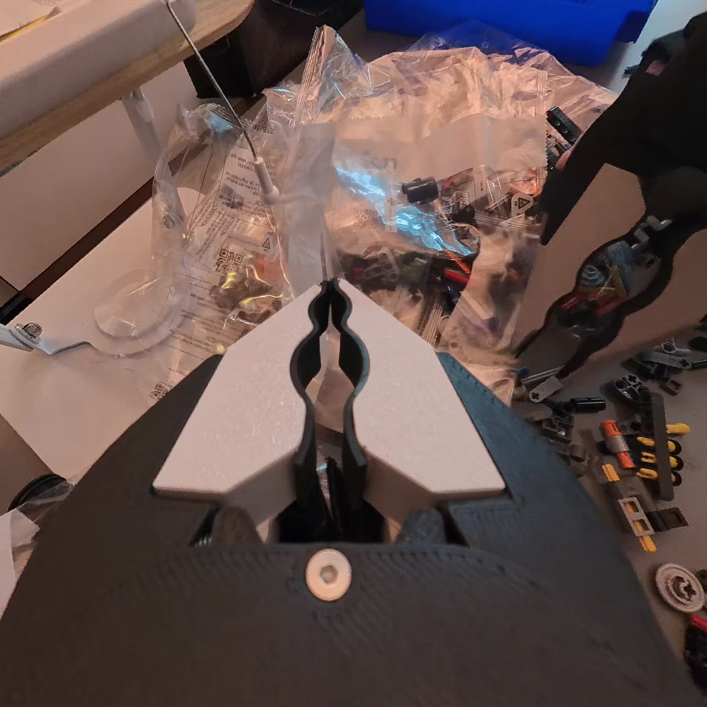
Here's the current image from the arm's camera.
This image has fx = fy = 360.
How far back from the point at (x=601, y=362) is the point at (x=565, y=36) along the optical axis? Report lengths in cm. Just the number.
14.5
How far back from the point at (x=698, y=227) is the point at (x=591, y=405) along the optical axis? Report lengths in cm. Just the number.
7.1
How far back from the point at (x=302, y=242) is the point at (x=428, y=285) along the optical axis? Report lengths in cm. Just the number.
8.8
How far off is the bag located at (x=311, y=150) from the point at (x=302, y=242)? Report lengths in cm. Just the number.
12.6
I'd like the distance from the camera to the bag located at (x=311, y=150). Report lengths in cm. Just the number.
25.1
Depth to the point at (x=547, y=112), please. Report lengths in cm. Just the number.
27.0
